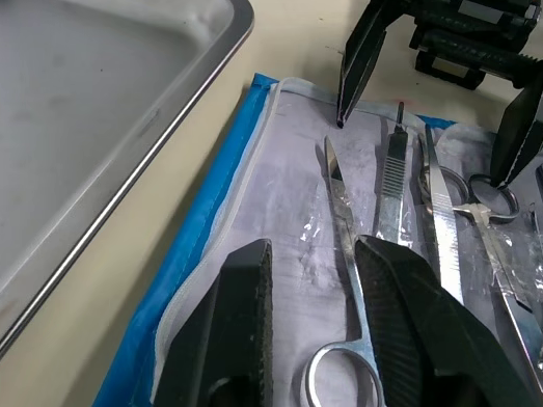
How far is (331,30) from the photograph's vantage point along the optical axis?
0.838ft

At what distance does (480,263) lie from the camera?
0.147 metres

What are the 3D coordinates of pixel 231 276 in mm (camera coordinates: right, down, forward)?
(-8, 14, 77)

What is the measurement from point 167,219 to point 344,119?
92mm

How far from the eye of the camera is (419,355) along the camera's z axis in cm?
6.3

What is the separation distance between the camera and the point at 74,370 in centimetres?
11.5

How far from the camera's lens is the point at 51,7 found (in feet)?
0.798

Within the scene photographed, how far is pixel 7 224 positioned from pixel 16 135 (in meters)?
0.048

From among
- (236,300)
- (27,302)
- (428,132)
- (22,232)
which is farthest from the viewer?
(428,132)

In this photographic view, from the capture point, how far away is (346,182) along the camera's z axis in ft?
0.545

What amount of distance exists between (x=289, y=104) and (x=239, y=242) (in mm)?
84

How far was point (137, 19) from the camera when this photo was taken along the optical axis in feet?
0.797

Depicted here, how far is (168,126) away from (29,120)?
2.78 inches

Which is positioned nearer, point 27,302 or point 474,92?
point 27,302

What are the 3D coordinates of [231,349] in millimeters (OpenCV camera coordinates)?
(-6, 22, 62)

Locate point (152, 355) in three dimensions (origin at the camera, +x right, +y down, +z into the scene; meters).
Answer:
(-0.031, 0.040, 0.107)

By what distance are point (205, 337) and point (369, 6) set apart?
190 mm

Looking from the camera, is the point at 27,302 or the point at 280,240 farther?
the point at 280,240

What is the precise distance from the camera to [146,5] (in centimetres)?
24.0

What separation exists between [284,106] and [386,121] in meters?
0.049

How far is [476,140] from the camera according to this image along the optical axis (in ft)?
0.634

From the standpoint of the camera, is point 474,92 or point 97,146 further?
point 474,92

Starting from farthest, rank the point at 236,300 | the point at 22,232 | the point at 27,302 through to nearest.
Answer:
the point at 22,232
the point at 27,302
the point at 236,300
